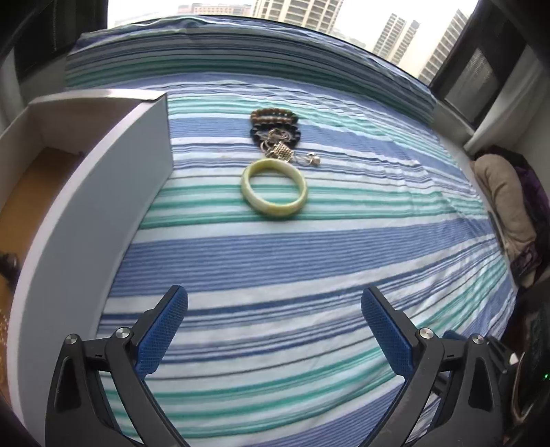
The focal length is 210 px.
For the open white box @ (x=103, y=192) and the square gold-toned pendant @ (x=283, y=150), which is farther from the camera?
The square gold-toned pendant
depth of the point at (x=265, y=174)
24.3 centimetres
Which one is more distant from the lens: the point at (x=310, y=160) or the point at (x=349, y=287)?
The point at (x=310, y=160)
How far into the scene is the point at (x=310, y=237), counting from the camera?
21.6 centimetres
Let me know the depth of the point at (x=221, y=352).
14.5 centimetres
